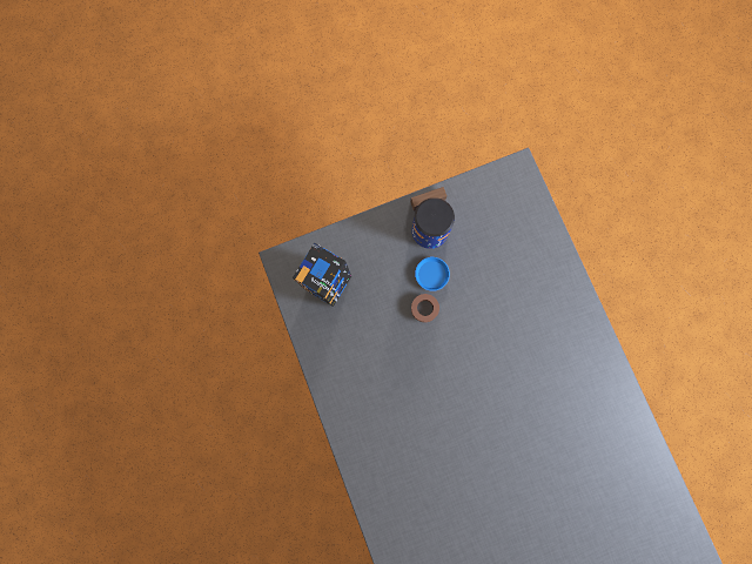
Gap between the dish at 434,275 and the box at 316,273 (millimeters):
127
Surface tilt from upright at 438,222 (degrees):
90
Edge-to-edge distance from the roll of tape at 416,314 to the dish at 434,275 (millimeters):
8
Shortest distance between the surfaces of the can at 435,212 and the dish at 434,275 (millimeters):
19
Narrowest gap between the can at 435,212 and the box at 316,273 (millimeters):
146
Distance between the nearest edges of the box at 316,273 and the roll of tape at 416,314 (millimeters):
132
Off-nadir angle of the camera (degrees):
9
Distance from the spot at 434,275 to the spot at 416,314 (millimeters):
88
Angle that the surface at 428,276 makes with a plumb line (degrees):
90
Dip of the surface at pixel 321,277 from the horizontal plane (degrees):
0
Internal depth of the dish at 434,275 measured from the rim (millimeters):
10
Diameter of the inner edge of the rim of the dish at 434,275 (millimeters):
64
